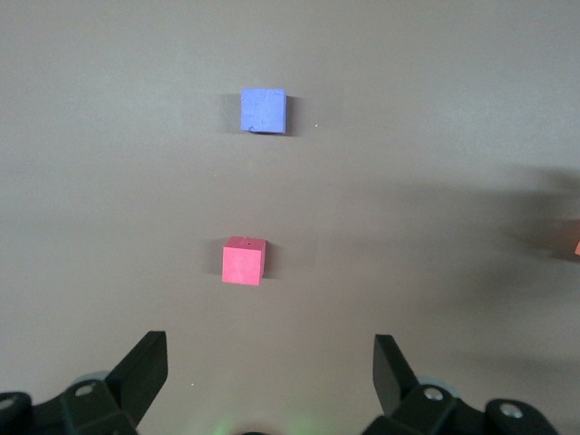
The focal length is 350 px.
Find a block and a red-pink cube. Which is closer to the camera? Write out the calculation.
Block: at (263, 104), depth ≈ 49.9 cm
Red-pink cube: at (245, 253), depth ≈ 55.2 cm
Compare the depths: 49.9 < 55.2
Closer to the camera: block
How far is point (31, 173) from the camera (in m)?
0.59
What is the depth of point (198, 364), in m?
0.66
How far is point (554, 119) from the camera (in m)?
0.54
